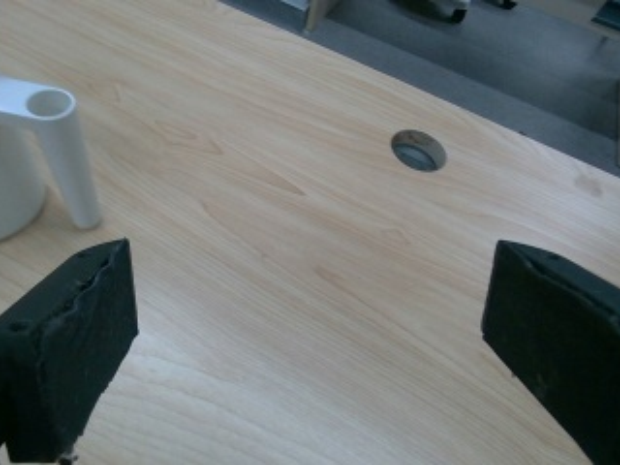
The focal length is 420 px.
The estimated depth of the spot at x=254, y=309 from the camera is 25.7 centimetres.
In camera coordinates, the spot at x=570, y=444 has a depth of 25.6 centimetres.
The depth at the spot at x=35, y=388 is 5.7 centimetres.
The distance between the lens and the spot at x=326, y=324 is 26.3 centimetres.
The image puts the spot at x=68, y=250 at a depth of 25.0 centimetres.
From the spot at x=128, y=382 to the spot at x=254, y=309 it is 8.2 centimetres.
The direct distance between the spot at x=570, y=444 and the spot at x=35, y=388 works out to 29.2 centimetres.
